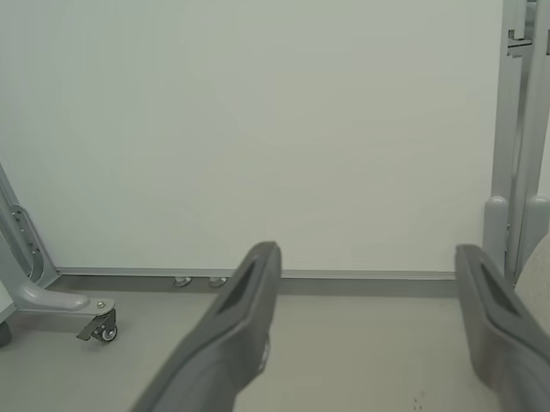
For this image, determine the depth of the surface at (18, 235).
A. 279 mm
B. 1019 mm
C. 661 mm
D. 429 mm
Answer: B
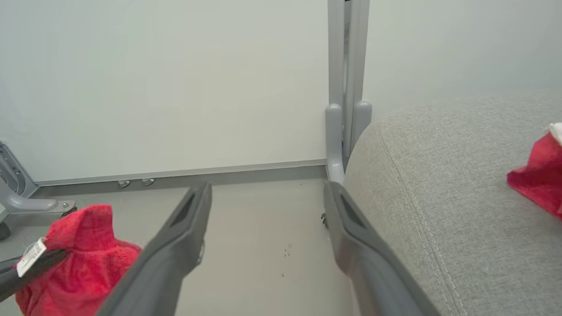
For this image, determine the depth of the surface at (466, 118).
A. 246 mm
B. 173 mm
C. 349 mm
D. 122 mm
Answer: C
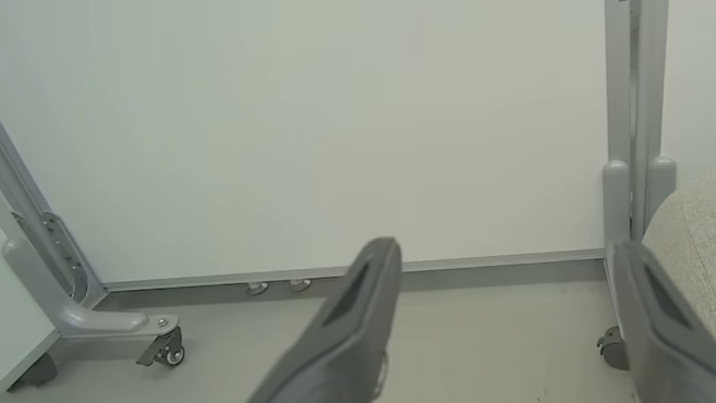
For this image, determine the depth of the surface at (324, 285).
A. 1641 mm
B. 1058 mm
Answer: B
